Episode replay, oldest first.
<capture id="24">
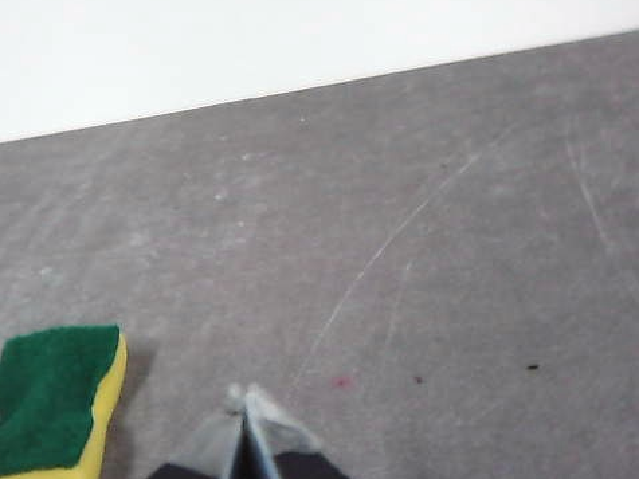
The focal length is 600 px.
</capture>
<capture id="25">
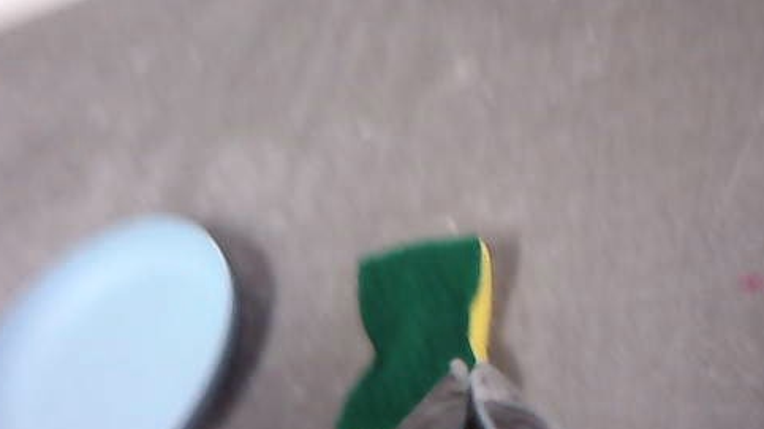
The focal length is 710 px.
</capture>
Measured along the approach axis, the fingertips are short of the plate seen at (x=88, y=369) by 26.9 centimetres.
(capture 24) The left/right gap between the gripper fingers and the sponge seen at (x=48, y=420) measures 9.1 centimetres left.
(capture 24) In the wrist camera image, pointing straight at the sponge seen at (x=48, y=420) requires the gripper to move down.
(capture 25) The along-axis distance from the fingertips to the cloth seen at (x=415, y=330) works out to 17.4 centimetres.
